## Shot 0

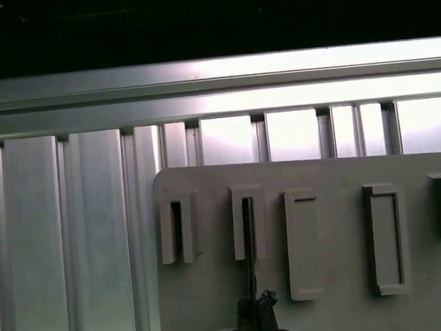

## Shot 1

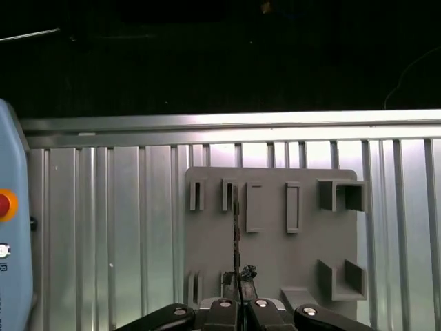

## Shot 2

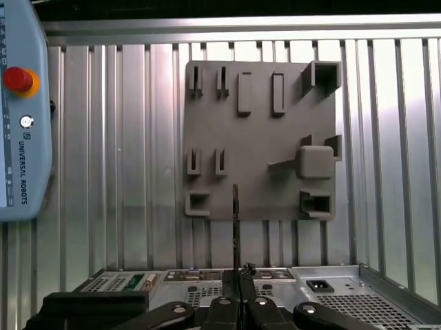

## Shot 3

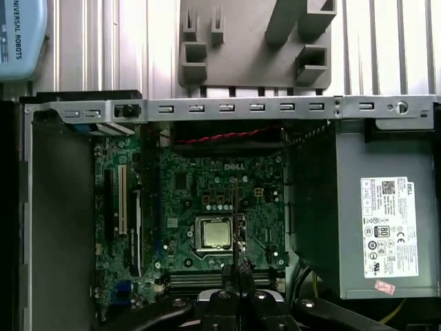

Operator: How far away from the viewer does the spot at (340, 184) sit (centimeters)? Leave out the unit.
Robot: 21.3
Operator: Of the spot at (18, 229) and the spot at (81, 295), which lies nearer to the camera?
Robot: spot at (18, 229)
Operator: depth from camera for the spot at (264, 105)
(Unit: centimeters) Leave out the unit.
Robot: 20.0
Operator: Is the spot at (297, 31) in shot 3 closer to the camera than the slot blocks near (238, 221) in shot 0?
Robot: No.
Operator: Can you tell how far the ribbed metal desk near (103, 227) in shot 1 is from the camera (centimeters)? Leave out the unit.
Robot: 33.2
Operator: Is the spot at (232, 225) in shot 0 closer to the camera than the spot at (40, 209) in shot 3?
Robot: Yes.
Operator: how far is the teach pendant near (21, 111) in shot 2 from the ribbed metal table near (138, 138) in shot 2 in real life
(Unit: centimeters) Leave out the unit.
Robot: 14.6
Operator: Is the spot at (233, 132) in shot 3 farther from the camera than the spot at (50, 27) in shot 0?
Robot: No.
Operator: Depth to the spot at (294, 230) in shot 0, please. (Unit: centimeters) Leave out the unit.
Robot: 16.8
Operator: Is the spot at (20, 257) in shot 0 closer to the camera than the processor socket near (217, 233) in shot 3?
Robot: Yes.
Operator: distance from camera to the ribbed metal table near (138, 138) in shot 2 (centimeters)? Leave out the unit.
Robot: 37.7
